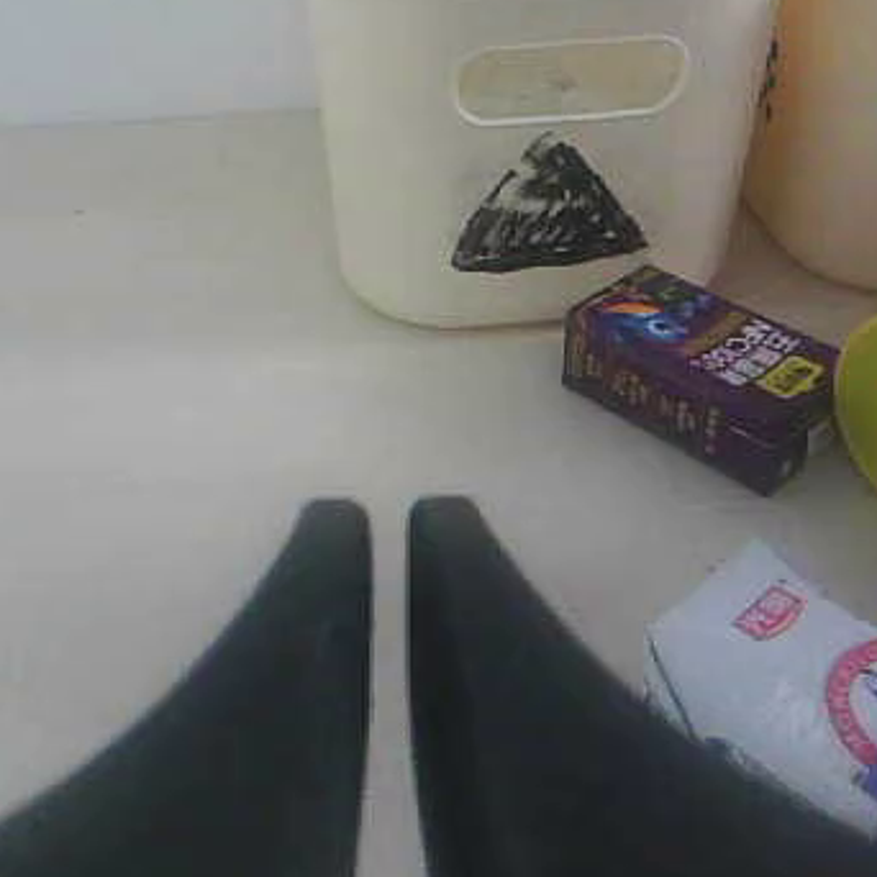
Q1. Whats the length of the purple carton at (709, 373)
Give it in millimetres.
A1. 92 millimeters

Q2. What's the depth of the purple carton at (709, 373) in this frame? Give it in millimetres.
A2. 400 millimeters

